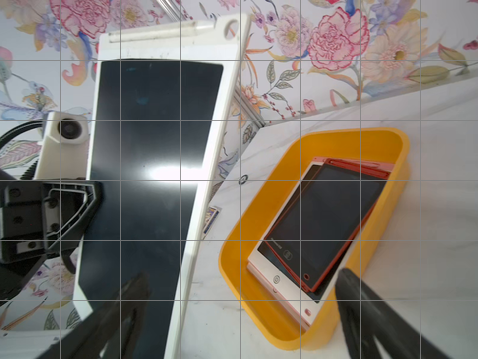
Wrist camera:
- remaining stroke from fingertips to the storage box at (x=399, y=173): 7.3 in
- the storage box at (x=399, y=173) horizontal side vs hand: right
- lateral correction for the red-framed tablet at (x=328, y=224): right 5.9 in
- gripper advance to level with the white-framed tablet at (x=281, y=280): 6.8 in
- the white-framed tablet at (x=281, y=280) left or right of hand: right
